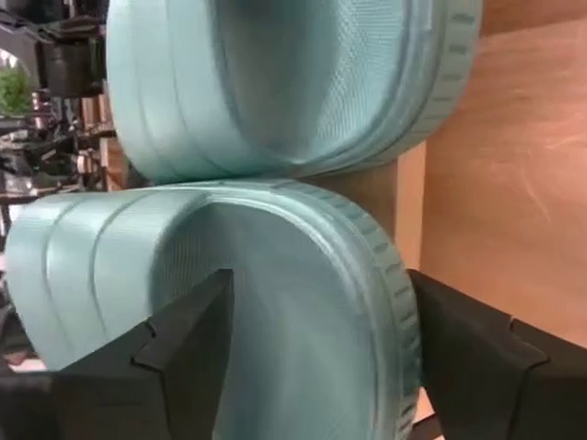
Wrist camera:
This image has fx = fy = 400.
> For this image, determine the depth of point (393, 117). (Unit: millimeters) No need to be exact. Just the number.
85
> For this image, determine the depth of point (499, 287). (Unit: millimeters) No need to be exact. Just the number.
147
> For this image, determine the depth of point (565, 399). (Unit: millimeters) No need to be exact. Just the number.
54
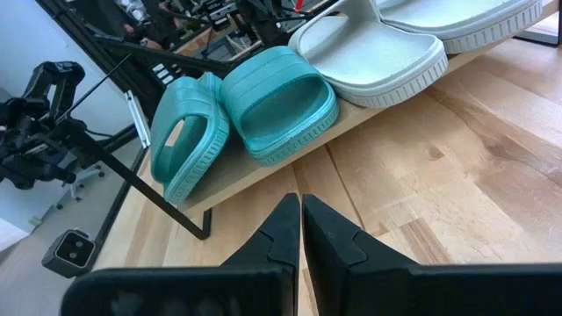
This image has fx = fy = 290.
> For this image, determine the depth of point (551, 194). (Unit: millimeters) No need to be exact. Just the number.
177
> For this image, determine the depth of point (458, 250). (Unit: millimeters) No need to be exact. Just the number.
180
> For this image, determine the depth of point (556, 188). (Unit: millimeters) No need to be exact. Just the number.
178
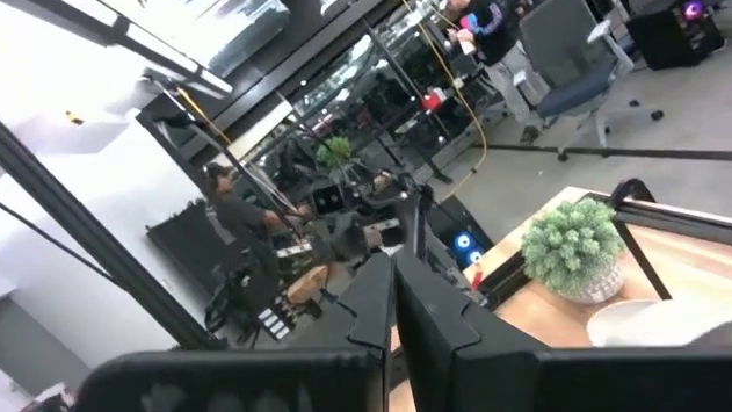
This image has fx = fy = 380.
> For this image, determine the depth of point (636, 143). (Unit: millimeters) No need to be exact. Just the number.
2468
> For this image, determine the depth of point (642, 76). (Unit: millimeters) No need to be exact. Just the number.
3262
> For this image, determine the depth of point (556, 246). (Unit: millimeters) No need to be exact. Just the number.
524
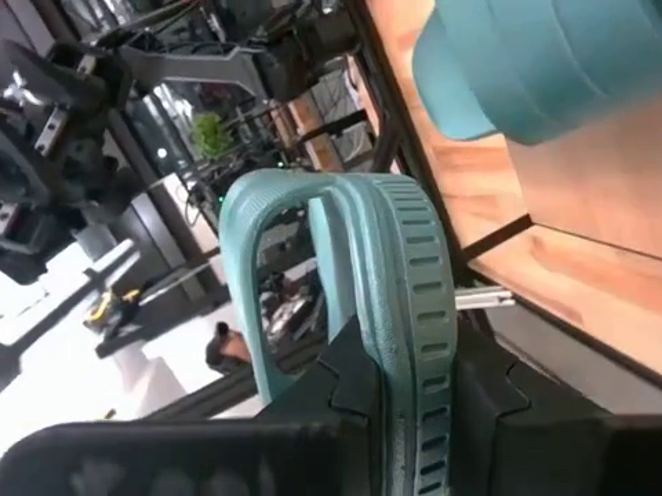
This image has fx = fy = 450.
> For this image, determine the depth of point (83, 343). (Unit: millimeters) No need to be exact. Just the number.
2643
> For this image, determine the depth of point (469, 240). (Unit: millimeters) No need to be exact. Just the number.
575
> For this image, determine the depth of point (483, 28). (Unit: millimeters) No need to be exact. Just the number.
154
